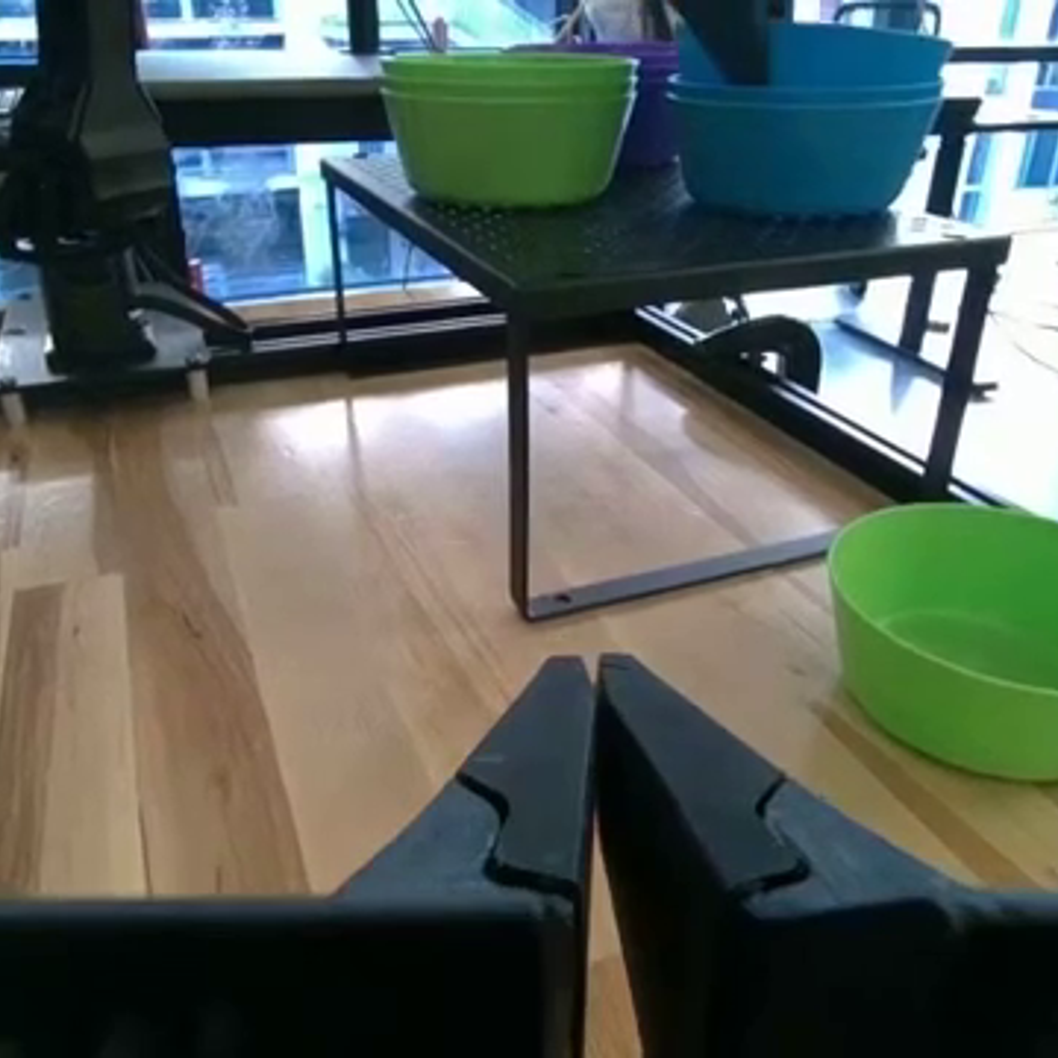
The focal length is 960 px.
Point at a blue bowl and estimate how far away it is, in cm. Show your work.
Position in the image: (774, 160)
Edges: (682, 155), (914, 157)
Size in the image = √((914 − 682)² + (157 − 155)²) = 232 px
Physical size ≈ 9.7 cm
Depth = focal length × physical size / size in the image = 960 × 9.7 / 232 = 40.1 cm
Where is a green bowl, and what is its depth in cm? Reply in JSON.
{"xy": [1024, 642], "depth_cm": 36.7}
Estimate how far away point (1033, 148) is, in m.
4.56
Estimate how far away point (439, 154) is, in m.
0.43
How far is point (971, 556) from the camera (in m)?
0.38
